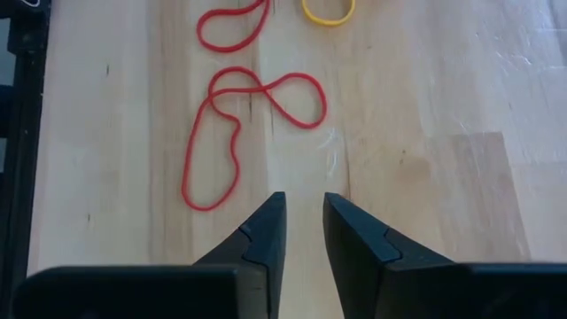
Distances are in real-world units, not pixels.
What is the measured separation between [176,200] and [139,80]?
8.0cm

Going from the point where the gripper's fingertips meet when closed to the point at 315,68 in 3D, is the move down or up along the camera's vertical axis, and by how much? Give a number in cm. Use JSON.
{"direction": "up", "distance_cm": 7.3}

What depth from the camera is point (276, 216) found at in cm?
8.3

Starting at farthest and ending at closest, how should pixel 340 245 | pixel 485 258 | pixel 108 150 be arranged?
pixel 108 150 > pixel 485 258 > pixel 340 245

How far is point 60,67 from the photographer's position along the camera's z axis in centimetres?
18.5

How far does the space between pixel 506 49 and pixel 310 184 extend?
0.142 m

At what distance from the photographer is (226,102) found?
17.4 centimetres

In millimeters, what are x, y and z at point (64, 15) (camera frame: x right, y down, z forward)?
(-146, -96, 192)

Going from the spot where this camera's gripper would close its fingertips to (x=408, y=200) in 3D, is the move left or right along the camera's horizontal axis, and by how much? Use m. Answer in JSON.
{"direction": "right", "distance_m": 0.059}

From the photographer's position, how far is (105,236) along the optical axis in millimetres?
163

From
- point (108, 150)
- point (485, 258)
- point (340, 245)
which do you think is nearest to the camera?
point (340, 245)

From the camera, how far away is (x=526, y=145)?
0.523 feet

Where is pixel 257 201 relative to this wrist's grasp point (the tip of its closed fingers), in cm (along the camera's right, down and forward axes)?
(-2.4, 0.6, 5.3)

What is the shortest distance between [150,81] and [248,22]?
0.072 meters

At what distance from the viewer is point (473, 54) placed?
0.562 feet

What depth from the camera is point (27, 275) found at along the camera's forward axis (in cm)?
16.1

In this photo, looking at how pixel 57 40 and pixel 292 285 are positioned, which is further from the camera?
pixel 57 40

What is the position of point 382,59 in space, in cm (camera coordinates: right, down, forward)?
(6.0, -5.9, 17.4)

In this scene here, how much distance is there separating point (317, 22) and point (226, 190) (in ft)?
0.383

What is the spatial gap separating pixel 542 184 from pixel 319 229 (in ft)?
0.404

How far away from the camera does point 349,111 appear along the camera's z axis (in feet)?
0.554

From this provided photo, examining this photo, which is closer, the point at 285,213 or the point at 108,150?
the point at 285,213

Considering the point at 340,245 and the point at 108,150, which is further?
the point at 108,150

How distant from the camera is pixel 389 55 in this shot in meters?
0.174

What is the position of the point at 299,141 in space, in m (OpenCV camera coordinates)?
(0.010, -0.010, 0.167)

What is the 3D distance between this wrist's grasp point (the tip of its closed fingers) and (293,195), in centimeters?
5.3

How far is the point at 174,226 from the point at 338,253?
0.107 m
